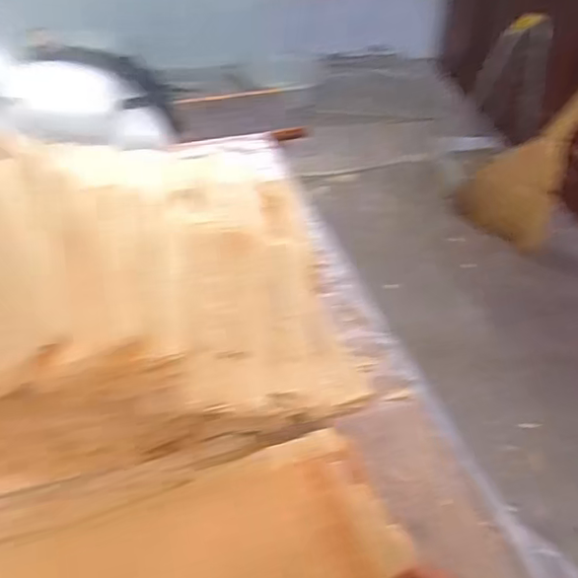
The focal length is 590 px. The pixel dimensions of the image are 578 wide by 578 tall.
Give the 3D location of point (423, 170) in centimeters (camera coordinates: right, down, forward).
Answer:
(50.8, -44.1, 221.4)

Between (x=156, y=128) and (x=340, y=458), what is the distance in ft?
5.11

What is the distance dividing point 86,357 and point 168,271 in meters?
0.18

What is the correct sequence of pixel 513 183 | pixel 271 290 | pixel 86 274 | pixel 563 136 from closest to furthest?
pixel 86 274
pixel 271 290
pixel 563 136
pixel 513 183

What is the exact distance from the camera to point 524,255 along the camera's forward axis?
1.95m

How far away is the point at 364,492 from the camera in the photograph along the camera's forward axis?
2.170 feet

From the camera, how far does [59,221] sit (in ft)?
2.13

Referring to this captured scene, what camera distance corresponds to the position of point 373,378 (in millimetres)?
794

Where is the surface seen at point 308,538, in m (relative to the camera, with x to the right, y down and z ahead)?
(0.021, 0.266, 0.615)

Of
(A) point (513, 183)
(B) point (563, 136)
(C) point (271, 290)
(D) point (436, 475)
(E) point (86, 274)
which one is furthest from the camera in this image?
(A) point (513, 183)

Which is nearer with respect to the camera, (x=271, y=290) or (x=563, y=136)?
(x=271, y=290)

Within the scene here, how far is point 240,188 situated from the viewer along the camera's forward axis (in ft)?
3.50

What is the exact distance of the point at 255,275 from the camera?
817 millimetres

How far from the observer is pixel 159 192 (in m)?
0.98

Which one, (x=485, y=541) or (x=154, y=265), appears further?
(x=154, y=265)

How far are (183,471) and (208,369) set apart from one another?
0.12 metres

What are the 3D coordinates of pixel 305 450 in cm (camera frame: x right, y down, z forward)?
(2.0, 19.3, 69.5)

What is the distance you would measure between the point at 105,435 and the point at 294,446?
0.21 metres

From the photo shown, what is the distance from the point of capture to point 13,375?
0.56 m

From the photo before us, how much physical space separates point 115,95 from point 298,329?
1609 mm

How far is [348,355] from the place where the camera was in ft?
2.69

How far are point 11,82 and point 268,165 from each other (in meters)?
1.17
